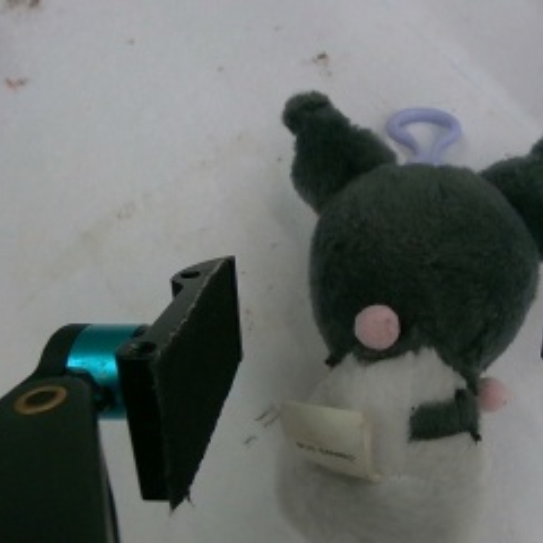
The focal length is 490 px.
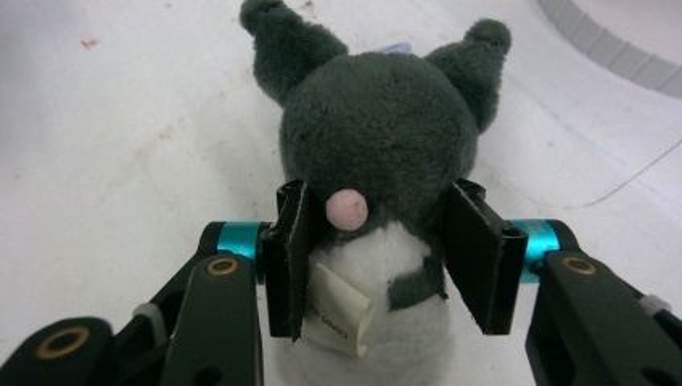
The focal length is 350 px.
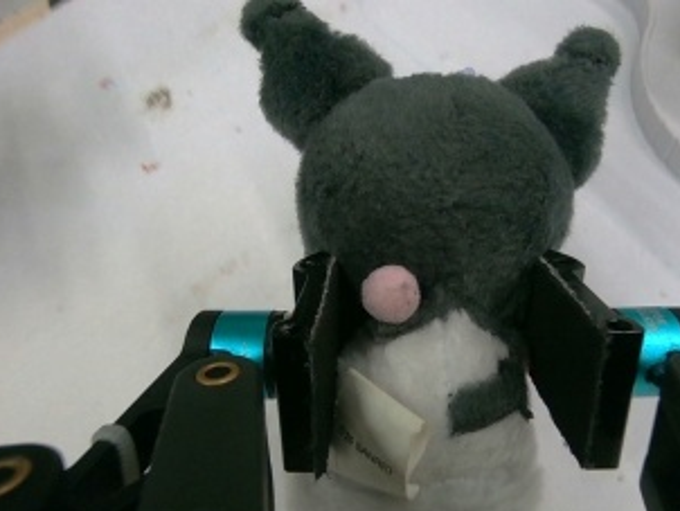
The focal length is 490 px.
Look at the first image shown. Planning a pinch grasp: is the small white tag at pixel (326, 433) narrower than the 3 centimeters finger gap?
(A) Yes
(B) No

A

